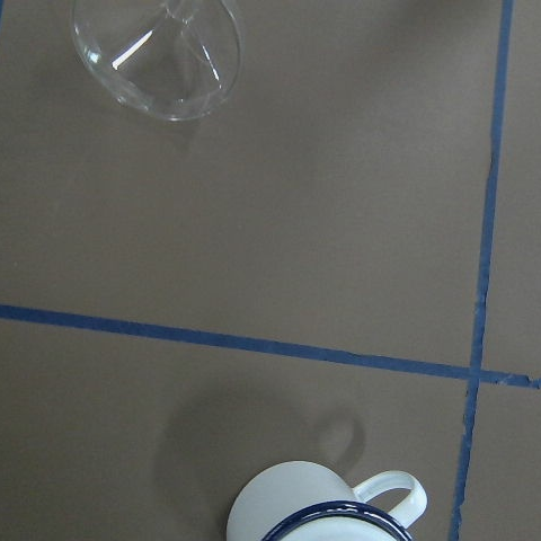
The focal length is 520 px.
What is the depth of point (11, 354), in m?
0.360
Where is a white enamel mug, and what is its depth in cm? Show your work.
Pixel: (289, 489)
Endpoints: (236, 500), (426, 500)
Apparent size = 426 - 236 = 190 px
Actual size: about 12.9 cm
Depth = focal length * actual size / apparent size = 520 * 12.9 / 190 = 35.3 cm
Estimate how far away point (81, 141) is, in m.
0.375
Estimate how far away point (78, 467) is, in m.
0.363
